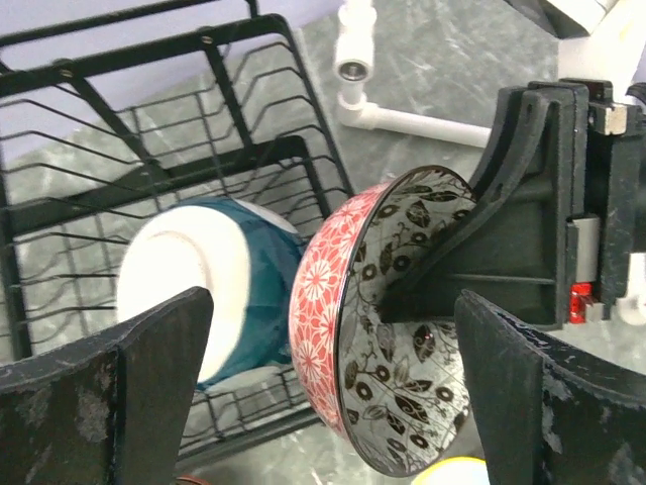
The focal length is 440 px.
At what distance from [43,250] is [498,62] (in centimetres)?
62.8

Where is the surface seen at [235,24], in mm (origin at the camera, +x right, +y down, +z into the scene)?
(-60, -152, 307)

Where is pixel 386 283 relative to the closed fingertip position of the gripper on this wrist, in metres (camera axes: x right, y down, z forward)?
(0.027, 0.001, 0.058)

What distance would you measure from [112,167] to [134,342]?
0.51m

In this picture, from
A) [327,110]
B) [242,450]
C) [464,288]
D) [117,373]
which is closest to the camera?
[117,373]

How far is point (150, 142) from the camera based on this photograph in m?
0.56

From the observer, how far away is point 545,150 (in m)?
0.16

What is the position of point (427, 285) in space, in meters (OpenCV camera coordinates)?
(0.048, 0.020, 0.198)

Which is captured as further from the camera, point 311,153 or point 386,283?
point 311,153

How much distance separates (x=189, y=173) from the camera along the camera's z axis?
485mm

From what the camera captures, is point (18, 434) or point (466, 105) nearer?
point (18, 434)

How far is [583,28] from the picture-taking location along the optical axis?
0.15m

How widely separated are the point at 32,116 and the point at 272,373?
1.545 feet

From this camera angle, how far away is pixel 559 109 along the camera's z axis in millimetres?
149

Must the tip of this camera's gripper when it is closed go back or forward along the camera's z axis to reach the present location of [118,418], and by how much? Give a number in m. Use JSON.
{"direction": "back", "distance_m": 0.057}

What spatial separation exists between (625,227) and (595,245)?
13 millimetres

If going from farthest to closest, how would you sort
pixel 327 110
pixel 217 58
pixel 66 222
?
1. pixel 327 110
2. pixel 66 222
3. pixel 217 58

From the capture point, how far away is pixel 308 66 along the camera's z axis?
0.59 meters

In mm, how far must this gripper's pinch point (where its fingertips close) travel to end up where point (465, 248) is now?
73

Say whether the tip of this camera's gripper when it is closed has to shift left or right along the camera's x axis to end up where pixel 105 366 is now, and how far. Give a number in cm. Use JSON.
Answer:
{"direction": "left", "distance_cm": 4.6}

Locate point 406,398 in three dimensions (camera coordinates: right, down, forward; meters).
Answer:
(0.038, 0.070, 0.193)

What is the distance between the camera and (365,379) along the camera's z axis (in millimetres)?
191

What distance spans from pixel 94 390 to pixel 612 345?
1.844 feet

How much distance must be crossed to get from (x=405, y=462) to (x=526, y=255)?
98mm

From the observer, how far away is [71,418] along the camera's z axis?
7.6 cm

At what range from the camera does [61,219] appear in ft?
1.62

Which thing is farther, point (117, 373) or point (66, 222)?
point (66, 222)
